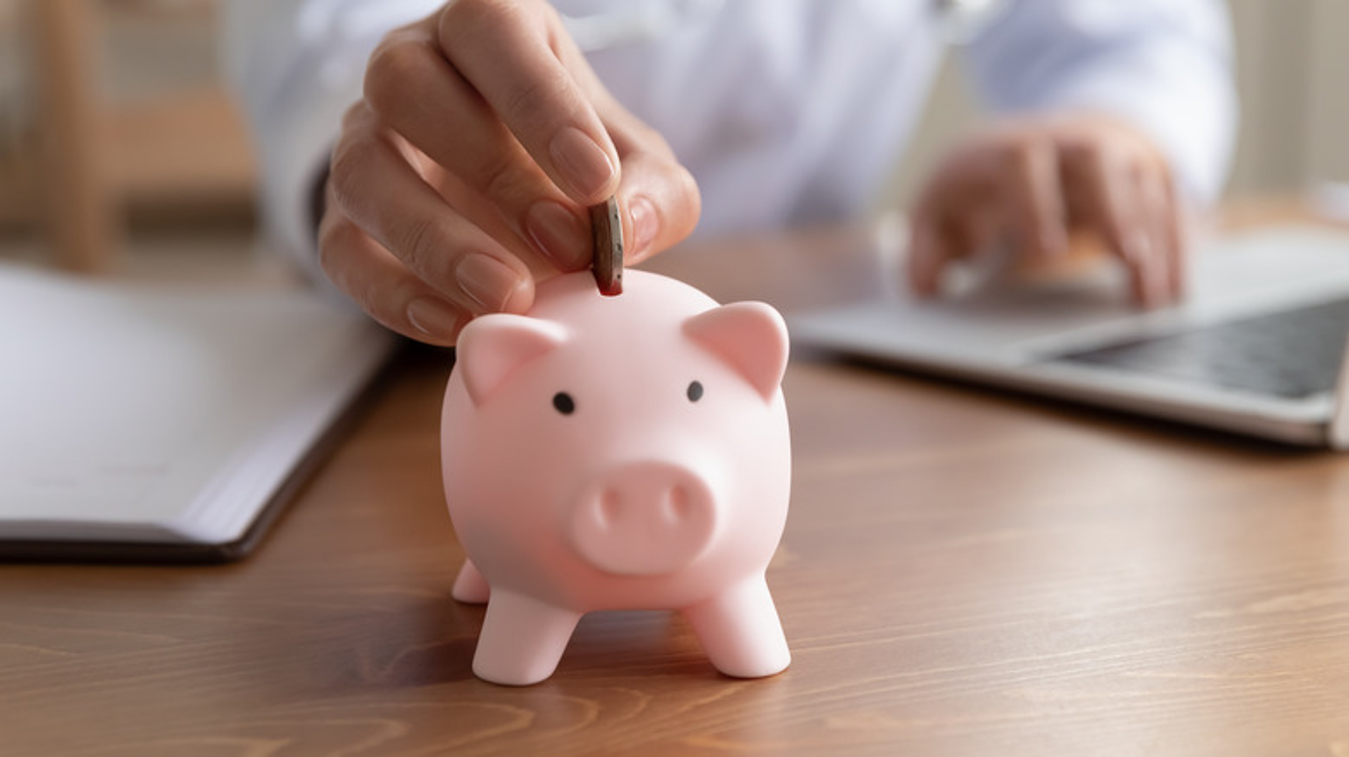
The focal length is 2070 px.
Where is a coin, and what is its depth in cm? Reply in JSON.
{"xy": [607, 246], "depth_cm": 50.2}
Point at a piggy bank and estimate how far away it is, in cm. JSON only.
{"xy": [618, 469], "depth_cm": 47.3}
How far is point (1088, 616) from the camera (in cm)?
53.1
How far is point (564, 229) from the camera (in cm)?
51.9
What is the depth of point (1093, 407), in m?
0.736
